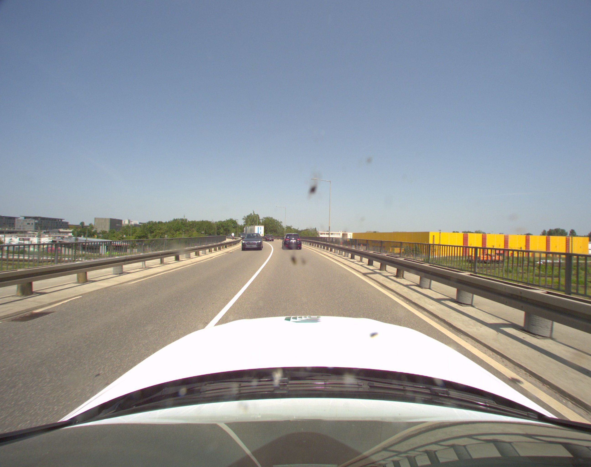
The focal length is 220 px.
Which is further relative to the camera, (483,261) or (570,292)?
(483,261)

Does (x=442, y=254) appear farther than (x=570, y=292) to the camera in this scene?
Yes

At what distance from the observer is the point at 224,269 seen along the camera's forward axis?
967cm

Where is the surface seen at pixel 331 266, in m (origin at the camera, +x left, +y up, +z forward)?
(-1.47, -1.57, 10.26)

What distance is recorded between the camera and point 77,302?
5.11 meters

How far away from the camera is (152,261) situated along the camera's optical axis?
11.4m

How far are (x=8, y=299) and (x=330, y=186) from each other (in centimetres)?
2796

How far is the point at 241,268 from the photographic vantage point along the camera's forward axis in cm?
1001

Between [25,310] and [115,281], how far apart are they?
8.39ft

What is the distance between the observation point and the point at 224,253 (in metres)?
18.3

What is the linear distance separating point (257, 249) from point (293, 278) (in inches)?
581

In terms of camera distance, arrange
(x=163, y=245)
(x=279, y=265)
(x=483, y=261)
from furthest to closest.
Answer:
(x=163, y=245)
(x=279, y=265)
(x=483, y=261)

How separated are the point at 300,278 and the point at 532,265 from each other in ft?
20.8

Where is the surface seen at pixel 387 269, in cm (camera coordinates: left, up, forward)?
(-348, -144, 876)

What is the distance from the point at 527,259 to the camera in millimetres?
5803

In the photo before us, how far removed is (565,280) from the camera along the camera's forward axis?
4.96 metres

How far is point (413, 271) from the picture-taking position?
5771 mm

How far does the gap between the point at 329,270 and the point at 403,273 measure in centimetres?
299

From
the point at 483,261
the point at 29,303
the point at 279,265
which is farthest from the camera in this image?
the point at 279,265

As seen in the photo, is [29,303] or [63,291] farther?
[63,291]

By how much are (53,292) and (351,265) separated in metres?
9.61

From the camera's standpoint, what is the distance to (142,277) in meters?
7.93

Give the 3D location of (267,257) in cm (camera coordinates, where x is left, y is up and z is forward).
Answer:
(215, -166, 1486)
